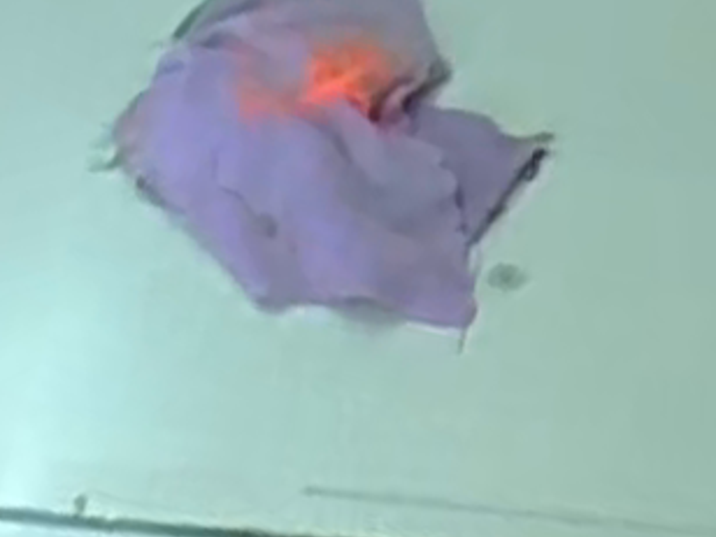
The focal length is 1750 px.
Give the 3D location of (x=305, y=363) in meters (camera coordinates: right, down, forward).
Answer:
(-0.018, 0.032, 0.594)

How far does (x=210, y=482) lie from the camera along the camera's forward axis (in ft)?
1.819

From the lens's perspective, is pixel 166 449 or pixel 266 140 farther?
pixel 266 140

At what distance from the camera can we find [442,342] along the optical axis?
60.2cm

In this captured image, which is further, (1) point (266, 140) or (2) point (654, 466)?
(1) point (266, 140)

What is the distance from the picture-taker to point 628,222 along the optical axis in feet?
2.226

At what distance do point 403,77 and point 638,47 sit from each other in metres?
0.175

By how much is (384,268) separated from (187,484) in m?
0.106

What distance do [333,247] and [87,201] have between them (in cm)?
10.4

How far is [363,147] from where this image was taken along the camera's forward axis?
642 mm

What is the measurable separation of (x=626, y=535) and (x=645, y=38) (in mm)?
332

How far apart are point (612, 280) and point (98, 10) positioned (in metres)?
0.253

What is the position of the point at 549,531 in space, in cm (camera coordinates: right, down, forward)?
(5.9, 8.0, 54.4)

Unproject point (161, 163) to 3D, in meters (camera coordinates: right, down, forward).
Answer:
(-0.072, -0.038, 0.640)

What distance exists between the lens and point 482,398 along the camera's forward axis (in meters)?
0.584

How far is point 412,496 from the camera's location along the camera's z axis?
1.807 ft

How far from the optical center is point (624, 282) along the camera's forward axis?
0.647 m

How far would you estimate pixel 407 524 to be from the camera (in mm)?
545

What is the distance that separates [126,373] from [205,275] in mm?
49

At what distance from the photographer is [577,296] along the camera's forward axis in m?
0.626
